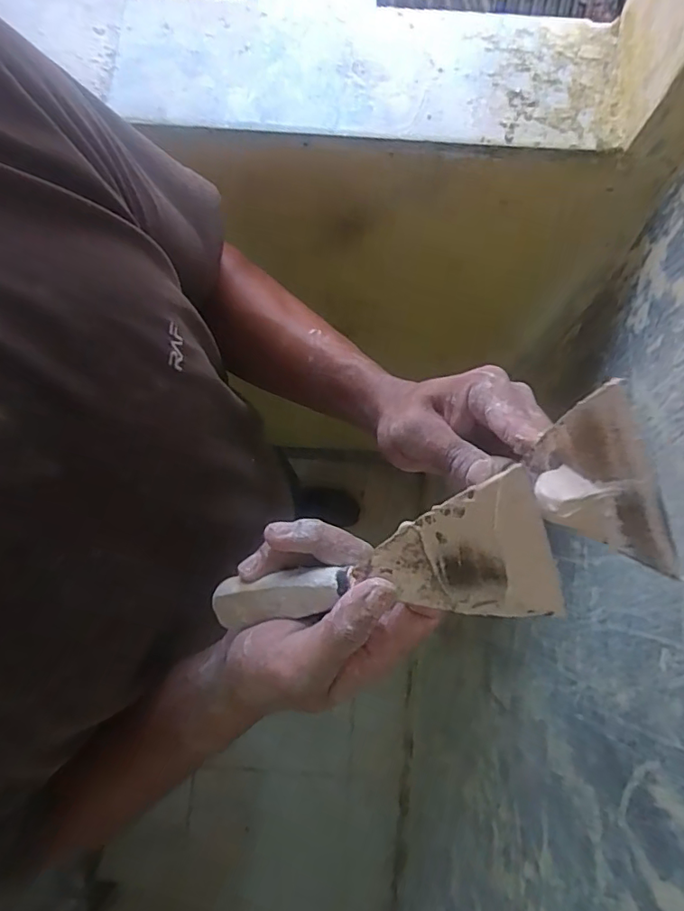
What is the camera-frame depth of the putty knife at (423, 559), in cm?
26.1
